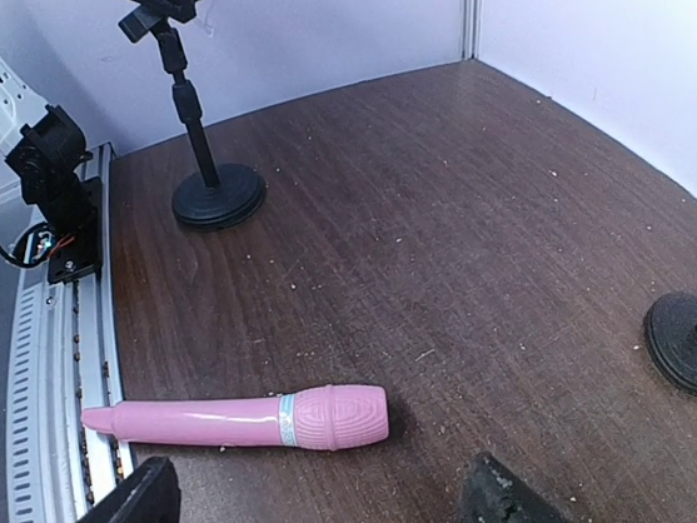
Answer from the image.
In this picture, the stand at pixel (676, 318) is positioned, with respect to the pink microphone, to the right.
the on-screen vertical direction for getting the pink microphone to the stand at pixel (676, 318) is up
